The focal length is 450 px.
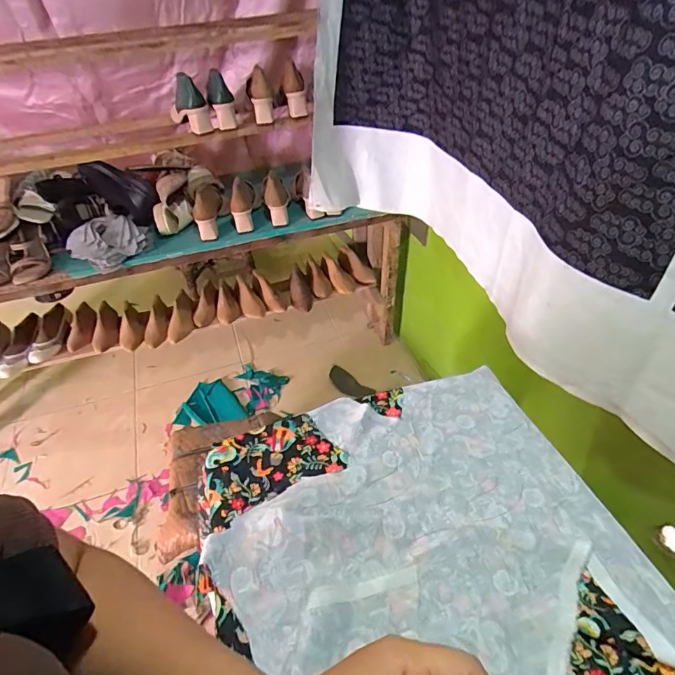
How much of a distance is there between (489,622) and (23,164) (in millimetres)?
1324

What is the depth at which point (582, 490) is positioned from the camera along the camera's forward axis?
597 mm

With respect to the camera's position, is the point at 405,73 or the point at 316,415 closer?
the point at 316,415

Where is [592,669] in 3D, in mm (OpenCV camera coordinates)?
(260, 338, 458)

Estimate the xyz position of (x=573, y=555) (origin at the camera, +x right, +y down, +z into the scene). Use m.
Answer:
(0.271, 0.250, 0.516)

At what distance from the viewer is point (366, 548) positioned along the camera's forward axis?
534 mm

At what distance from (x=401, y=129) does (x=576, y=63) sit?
607 millimetres

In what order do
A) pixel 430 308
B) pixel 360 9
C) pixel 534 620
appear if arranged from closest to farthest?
1. pixel 534 620
2. pixel 360 9
3. pixel 430 308

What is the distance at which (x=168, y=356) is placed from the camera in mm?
1701

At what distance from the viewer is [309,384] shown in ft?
5.368

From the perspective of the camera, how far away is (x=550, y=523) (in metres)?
0.558

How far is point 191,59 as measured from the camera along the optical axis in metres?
1.212

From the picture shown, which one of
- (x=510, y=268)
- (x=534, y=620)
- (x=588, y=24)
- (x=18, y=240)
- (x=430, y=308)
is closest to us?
(x=534, y=620)

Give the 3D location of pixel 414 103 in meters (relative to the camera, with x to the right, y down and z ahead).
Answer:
(0.197, -0.597, 1.147)

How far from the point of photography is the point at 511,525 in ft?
1.834

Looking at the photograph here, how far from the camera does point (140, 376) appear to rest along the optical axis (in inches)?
66.15

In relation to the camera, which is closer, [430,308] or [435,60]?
[435,60]

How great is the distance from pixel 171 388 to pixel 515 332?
1.268 m

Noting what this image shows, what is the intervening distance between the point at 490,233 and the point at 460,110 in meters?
0.287

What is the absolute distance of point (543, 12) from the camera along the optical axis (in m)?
0.705

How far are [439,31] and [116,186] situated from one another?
0.911 metres

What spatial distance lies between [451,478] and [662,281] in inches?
15.73

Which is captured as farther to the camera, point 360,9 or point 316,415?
point 360,9
